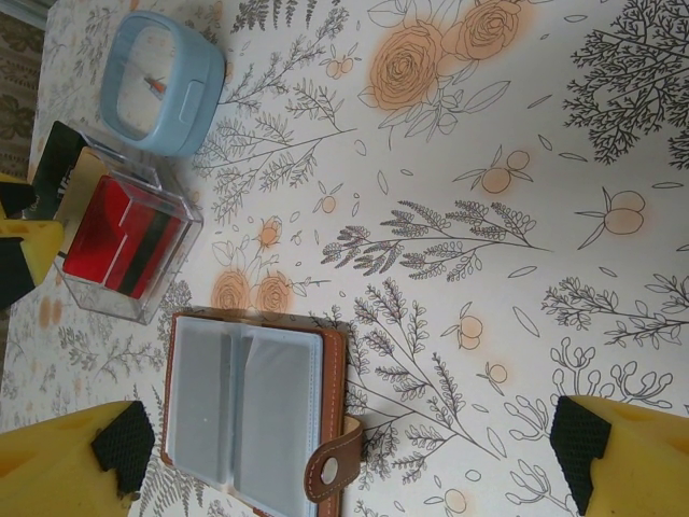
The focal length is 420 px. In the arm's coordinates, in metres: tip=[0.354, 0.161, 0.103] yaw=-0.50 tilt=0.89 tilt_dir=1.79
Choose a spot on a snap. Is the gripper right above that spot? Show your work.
Snap: pixel (335, 469)
Going straight down, the gripper lands at: (496, 381)
Gap right in the picture ~ -0.056 m
Gap up in the picture ~ -0.034 m
Picture right, in the arm's axes = (cos(yaw), sin(yaw)) = (cos(-0.50), sin(-0.50)) = (0.878, -0.479)
Picture up, in the arm's axes = (-sin(yaw), cos(yaw)) = (0.479, 0.878)
Move = gap right * picture right + gap up * picture up = -0.056 * (0.878, -0.479) + (-0.034) * (0.479, 0.878) = (-0.065, -0.003) m
New position = tip + move = (0.354, 0.161) + (-0.065, -0.003) = (0.289, 0.158) m
Length of the move = sqrt((-0.065)**2 + (-0.003)**2) = 0.065 m
Lined up (within 0.02 m)? 0.065 >= 0.02, so no
